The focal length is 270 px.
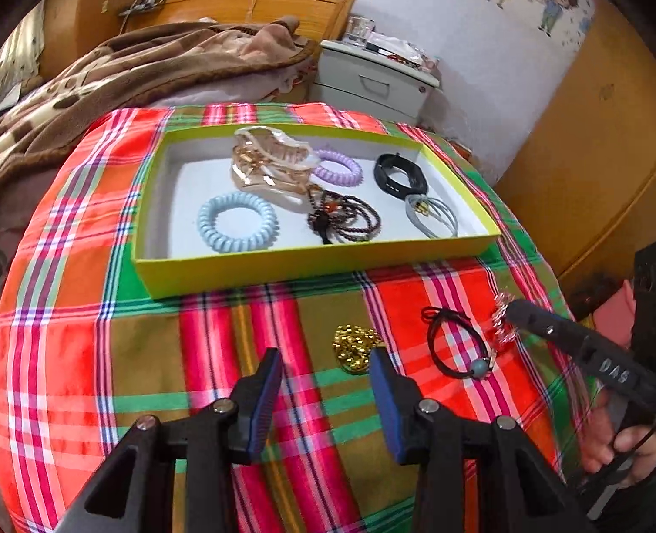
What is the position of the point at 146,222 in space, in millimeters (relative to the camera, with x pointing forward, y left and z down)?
(132, 108, -28)

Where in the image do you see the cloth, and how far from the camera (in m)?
(111, 356), 0.099 m

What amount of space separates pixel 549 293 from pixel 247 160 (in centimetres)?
35.7

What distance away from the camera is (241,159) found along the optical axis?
18.6cm

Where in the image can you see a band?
(400, 176)

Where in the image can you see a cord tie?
[457, 345]

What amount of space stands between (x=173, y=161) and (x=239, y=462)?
0.770 feet

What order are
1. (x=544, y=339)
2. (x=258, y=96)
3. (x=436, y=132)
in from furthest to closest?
1. (x=436, y=132)
2. (x=258, y=96)
3. (x=544, y=339)

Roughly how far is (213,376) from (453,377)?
14.2 centimetres

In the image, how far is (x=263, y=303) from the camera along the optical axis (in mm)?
144

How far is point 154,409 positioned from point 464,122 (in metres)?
1.489

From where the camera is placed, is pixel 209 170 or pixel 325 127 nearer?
pixel 209 170

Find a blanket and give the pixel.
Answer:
(111,82)

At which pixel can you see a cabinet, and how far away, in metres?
(372, 82), 0.728 metres

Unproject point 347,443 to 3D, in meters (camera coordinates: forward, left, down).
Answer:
(0.111, -0.010, 0.087)

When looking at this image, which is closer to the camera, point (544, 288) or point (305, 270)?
point (305, 270)

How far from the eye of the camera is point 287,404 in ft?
0.383

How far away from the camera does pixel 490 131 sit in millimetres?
1071

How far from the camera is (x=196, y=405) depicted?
103 mm

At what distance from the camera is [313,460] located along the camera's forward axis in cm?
10.2

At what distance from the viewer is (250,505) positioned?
0.264ft

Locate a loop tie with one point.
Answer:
(433, 217)

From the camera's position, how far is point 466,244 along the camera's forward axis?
19.8cm
